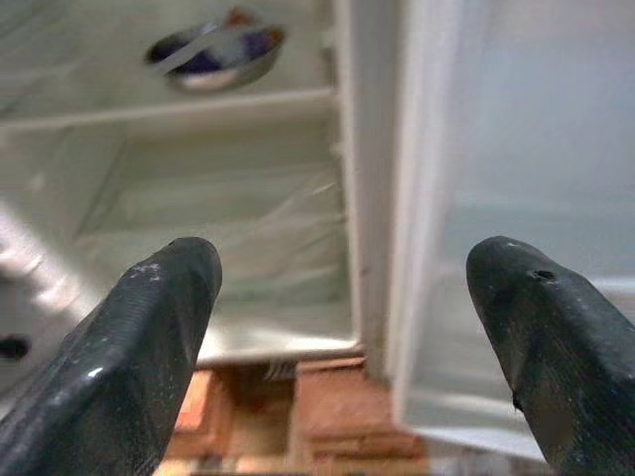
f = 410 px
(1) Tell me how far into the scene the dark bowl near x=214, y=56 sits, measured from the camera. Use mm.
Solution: It's roughly 444 mm from the lens.
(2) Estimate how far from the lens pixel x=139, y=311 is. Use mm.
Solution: Somewhere near 64 mm.
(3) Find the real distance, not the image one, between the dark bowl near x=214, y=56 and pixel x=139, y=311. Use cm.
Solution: I get 44.5 cm.
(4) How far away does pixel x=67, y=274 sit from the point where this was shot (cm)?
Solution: Somewhere near 55.5 cm.
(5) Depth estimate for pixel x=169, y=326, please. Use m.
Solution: 0.070 m.
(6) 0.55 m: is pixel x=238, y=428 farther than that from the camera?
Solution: Yes.
